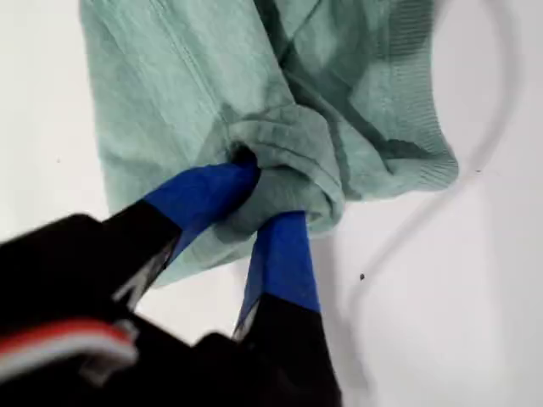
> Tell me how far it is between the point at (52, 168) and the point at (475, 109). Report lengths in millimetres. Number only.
236
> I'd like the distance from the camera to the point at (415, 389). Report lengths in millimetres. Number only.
212
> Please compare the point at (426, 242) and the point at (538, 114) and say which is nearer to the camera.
point at (538, 114)
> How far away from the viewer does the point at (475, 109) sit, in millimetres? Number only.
168
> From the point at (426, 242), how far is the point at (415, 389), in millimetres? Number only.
79
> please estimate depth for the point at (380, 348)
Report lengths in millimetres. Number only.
209
